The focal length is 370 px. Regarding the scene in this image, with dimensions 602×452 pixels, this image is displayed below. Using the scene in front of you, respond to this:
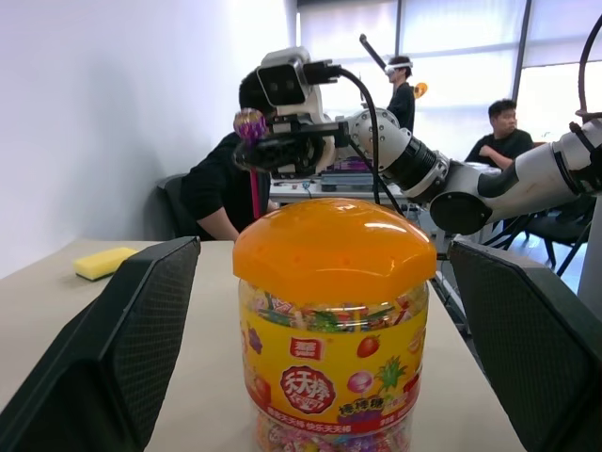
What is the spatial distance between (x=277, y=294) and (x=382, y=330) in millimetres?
65

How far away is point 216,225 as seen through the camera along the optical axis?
1.03 meters

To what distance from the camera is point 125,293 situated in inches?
2.59

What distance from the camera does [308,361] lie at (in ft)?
0.72

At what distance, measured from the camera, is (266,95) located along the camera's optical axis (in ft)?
1.11

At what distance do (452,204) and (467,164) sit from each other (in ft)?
0.18

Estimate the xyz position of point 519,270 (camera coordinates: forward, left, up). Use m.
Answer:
(0.073, -0.044, -0.009)

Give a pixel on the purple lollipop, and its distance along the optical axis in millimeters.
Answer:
(250, 122), 309 millimeters

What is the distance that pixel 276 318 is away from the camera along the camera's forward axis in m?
0.22

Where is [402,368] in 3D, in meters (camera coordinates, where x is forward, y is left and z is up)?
(0.232, -0.064, -0.090)

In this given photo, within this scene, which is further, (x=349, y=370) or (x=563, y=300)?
(x=349, y=370)

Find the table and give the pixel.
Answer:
(206,376)

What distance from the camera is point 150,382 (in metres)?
0.07

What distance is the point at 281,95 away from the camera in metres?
0.33

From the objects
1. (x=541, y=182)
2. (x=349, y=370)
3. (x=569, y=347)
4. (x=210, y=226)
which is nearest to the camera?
(x=569, y=347)

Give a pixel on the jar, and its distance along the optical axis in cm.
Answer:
(332, 347), 21.5 cm

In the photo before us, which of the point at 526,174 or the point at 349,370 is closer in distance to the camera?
the point at 349,370

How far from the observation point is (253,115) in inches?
12.27

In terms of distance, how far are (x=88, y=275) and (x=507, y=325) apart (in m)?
0.71

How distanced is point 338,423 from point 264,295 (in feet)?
0.30
